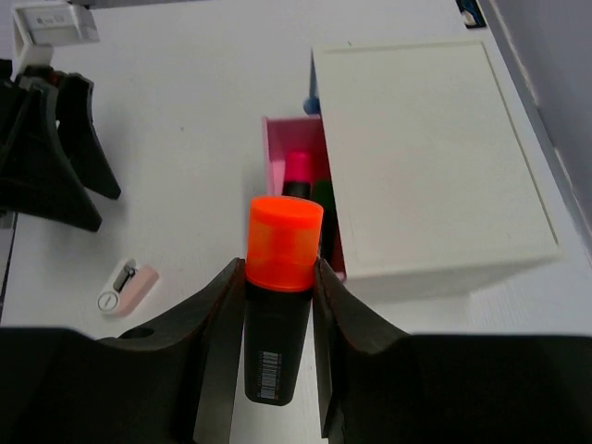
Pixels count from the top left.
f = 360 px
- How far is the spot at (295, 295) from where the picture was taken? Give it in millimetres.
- About 136 mm.
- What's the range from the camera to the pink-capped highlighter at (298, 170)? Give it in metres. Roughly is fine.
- The camera is 0.36 m from the pink-capped highlighter at (298, 170).
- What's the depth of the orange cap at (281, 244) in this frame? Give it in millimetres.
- Somewhere near 129 mm.
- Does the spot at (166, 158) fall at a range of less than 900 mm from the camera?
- Yes
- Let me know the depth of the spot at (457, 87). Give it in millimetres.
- Maybe 334 mm.
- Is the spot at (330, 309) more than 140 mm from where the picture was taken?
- No
